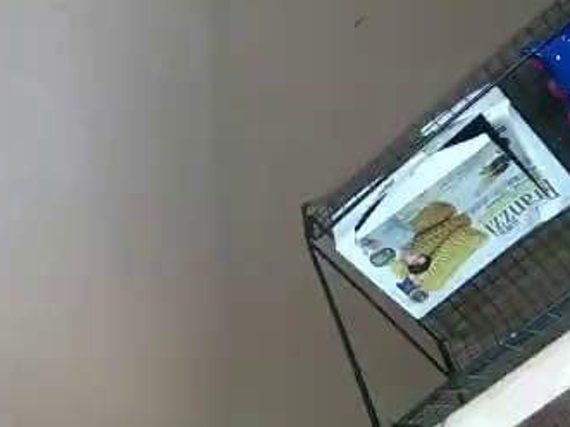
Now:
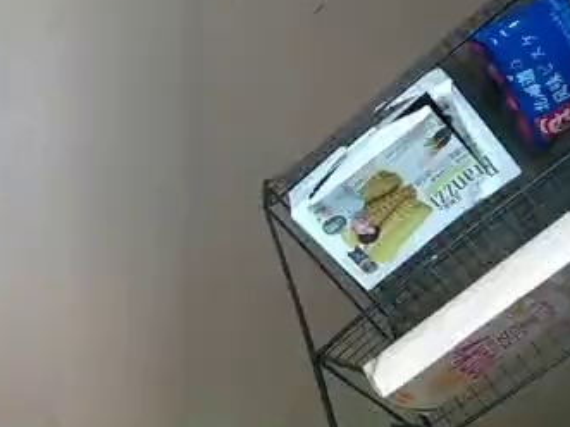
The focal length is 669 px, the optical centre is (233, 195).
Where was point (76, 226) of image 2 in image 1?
[105, 258]
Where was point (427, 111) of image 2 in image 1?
[485, 139]
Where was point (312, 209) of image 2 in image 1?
[359, 242]
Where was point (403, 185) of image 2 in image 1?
[457, 214]
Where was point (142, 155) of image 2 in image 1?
[171, 184]
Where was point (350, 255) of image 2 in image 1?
[399, 286]
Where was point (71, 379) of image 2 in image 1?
[108, 408]
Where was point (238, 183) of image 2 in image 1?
[275, 208]
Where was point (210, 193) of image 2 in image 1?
[246, 220]
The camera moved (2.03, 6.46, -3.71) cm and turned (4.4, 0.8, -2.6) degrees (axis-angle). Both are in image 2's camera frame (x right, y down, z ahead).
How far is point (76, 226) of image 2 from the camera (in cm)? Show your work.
Match in image 1: (105, 258)
Lens distortion: small
Corrected for the turn = (105, 258) rotated by (-4.4, -0.8, 2.6) degrees = (90, 304)
Parallax in y = 304 - 226 = 78 px
Pixels from centre = 304 - 195 = 109 px
Depth = (focal length * move down - pixels from centre * move ahead) / parallax = (669 * 6.46 - 109 * (-3.71)) / 78 = (4321.74 - (-404.39)) / 78 = 4726.13 / 78 = 60.6 cm
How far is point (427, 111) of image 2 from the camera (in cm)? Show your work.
Match in image 1: (485, 139)
Lens distortion: small
Corrected for the turn = (485, 139) rotated by (-4.4, -0.8, 2.6) degrees = (475, 202)
Parallax in y = 202 - 111 = 91 px
Pixels from centre = 202 - 195 = 7 px
Depth = (focal length * move down - pixels from centre * move ahead) / parallax = (669 * 6.46 - 7 * (-3.71)) / 91 = (4321.74 - (-25.97)) / 91 = 4347.71 / 91 = 47.8 cm
